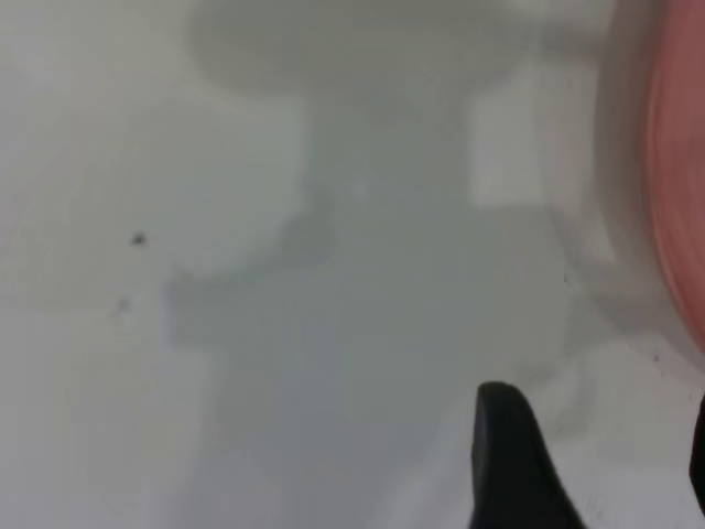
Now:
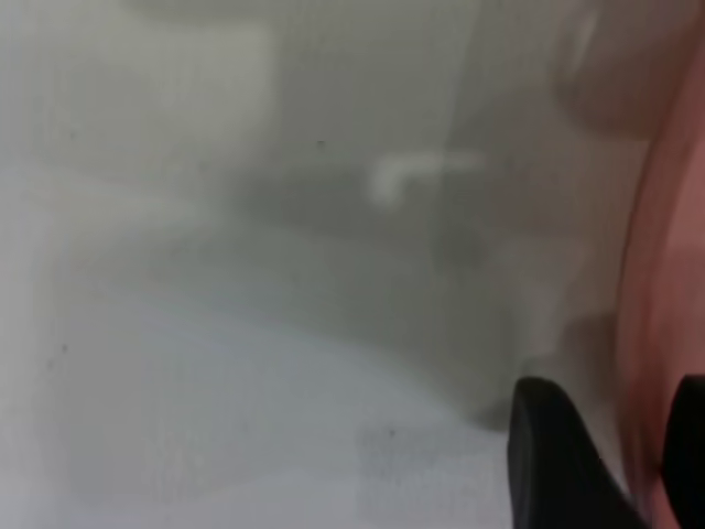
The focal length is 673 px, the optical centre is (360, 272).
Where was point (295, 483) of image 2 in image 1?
[425, 282]
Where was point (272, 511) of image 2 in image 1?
[409, 301]
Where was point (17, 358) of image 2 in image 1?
[270, 191]
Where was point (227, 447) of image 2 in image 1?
[385, 254]
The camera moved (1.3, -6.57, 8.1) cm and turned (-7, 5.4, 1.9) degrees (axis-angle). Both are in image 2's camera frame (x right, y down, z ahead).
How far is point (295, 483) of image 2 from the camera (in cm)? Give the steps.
In image 1: (425, 282)
Lens distortion: small
Corrected for the turn = (425, 282) rotated by (7, -5.4, -1.9) degrees = (360, 198)
Disparity in y = 198 - 483 = -285 px
Pixels from centre = 198 - 272 = -74 px
Depth = (focal length × move down - pixels from centre × move ahead) / disparity = (673 × (-6.57) - (-74) × 8.1) / (-285) = (-4421.61 - (-599.4)) / (-285) = -3822.21 / (-285) = 13.4 cm
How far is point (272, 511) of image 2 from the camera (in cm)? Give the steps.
In image 1: (409, 301)
Lens distortion: small
Corrected for the turn = (409, 301) rotated by (7, -5.4, -1.9) degrees = (345, 218)
Disparity in y = 218 - 511 = -293 px
Pixels from centre = 218 - 272 = -54 px
Depth = (focal length × move down - pixels from centre × move ahead) / disparity = (673 × (-6.57) - (-54) × 8.1) / (-293) = (-4421.61 - (-437.4)) / (-293) = -3984.21 / (-293) = 13.6 cm
